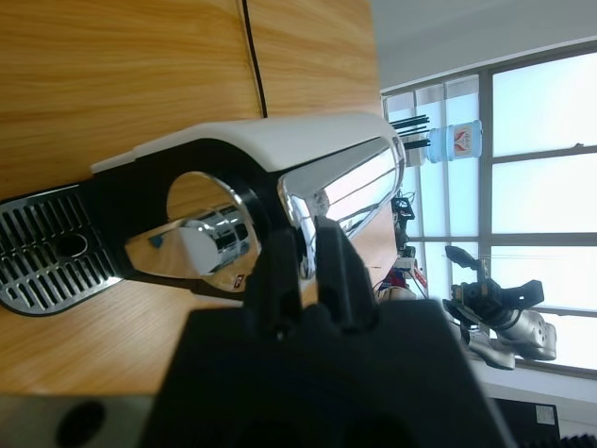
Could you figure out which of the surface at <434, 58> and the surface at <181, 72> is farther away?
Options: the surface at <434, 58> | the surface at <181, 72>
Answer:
the surface at <434, 58>
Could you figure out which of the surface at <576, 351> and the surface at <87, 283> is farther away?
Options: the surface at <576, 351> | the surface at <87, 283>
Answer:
the surface at <576, 351>
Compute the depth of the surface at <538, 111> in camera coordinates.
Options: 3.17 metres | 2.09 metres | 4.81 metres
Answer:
2.09 metres
